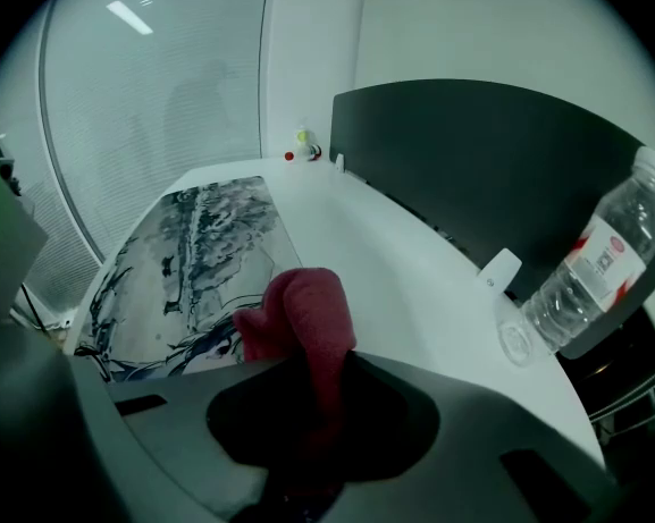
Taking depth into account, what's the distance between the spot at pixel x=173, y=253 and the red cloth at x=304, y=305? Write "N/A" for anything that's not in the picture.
Around 225 millimetres.
